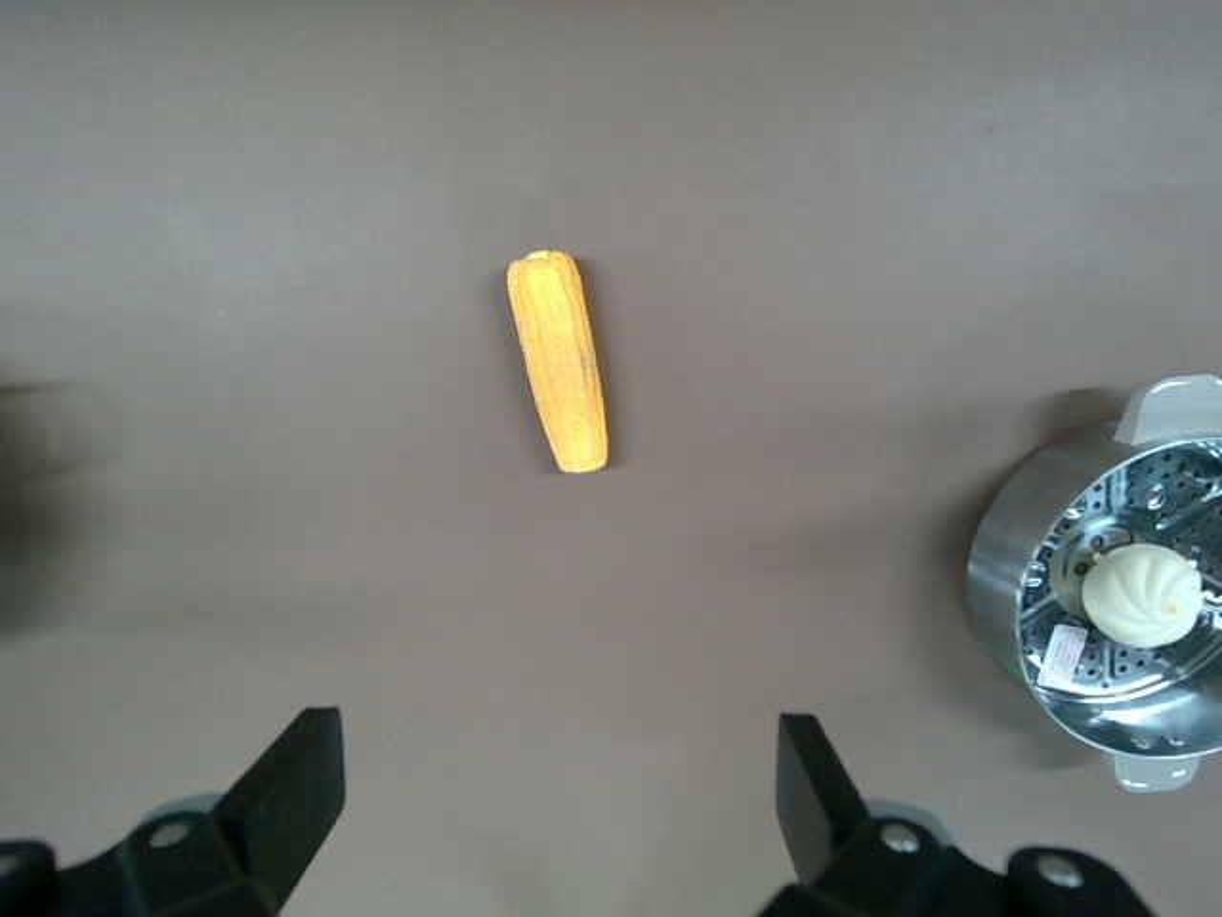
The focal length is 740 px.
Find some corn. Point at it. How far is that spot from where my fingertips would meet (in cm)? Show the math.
Where the fingertips would meet: pixel (567, 730), depth ≈ 16.4 cm
Corn: pixel (545, 281), depth ≈ 49.0 cm
Ahead = object depth − fingertip depth = 49.0 − 16.4 = 32.6 cm
Right of the fingertips ≈ -3.6 cm
Down from the fingertips ≈ -17.9 cm
Straight-line distance = √(ahead² + right² + down²) = √(32.6² + (-3.6)² + (-17.9)²) = 37.4 cm
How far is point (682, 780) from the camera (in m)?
0.627
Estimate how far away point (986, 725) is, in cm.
61.7
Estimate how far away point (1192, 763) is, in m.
0.573
